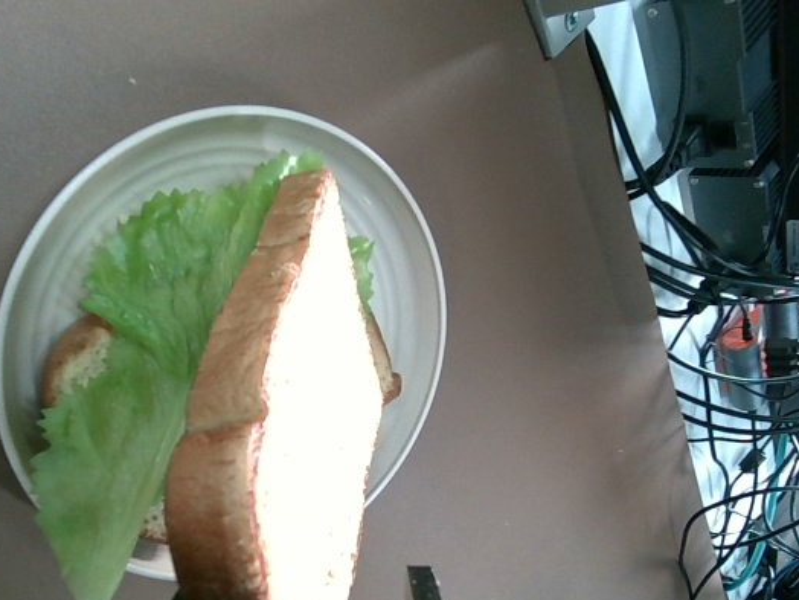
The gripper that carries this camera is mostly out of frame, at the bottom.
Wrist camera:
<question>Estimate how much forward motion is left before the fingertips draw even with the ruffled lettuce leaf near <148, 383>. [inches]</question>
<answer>1.4</answer>
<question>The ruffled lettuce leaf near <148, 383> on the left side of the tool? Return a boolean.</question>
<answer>true</answer>
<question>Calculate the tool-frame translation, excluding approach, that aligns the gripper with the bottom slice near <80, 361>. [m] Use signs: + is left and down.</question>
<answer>(0.081, -0.063)</answer>
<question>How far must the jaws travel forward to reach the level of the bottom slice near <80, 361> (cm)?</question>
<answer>4.1</answer>
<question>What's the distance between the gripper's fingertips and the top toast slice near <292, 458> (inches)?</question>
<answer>2.5</answer>
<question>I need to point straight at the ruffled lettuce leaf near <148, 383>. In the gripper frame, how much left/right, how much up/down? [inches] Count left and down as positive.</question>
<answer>(2.2, -2.2)</answer>
